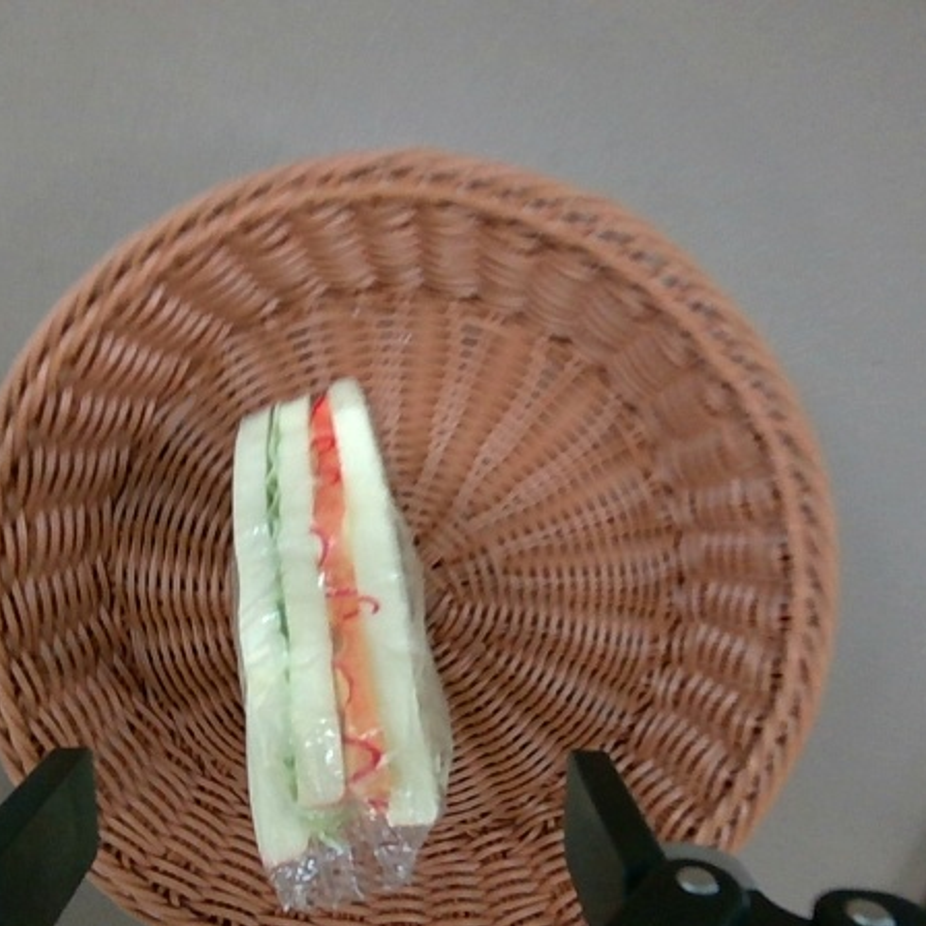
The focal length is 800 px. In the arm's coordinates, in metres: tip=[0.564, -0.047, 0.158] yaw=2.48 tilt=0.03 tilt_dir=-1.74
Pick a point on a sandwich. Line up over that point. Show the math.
Sandwich: at (331, 619)
Spot straight below the gripper: (353, 673)
Gap right in the picture ≈ -0.006 m
Gap up in the picture ≈ 0.011 m
Picture right, in the arm's axes = (cos(yaw), sin(yaw)) = (cos(2.48), sin(2.48)) = (-0.789, 0.614)
Picture up, in the arm's axes = (-sin(yaw), cos(yaw)) = (-0.614, -0.789)
Move = gap right × picture right + gap up × picture up = -0.006 × (-0.789, 0.614) + 0.011 × (-0.614, -0.789) = (-0.002, -0.012) m
New position = tip + move = (0.564, -0.047) + (-0.002, -0.012) = (0.562, -0.059) m
Length of the move = √((-0.002)² + (-0.012)²) = 0.012 m
Lined up before the move (within 0.02 m)? 0.012 < 0.02, so yes
